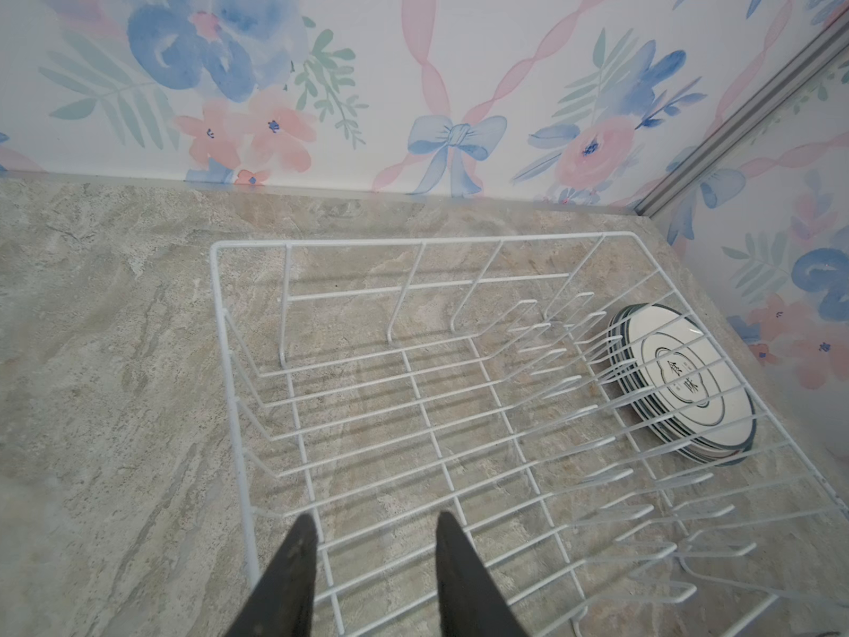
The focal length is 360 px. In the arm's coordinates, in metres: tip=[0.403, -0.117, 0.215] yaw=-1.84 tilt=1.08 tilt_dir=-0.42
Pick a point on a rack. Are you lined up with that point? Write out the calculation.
Rack: pixel (421, 375)
Spot straight below the gripper: (294, 566)
Error right in the picture ≈ 0.110 m
Error up in the picture ≈ 0.155 m
Picture right, in the arm's axes = (cos(yaw), sin(yaw)) = (cos(-1.84), sin(-1.84)) = (-0.266, -0.964)
Picture up, in the arm's axes = (-sin(yaw), cos(yaw)) = (0.964, -0.266)
Move = error right × picture right + error up × picture up = 0.110 × (-0.266, -0.964) + 0.155 × (0.964, -0.266) = (0.120, -0.147) m
Goal = tip + move = (0.403, -0.117) + (0.120, -0.147) = (0.523, -0.264) m
Distance to move = √(0.120² + (-0.147)²) = 0.190 m
Lined up (within 0.02 m)? 0.190 ≥ 0.02, so no
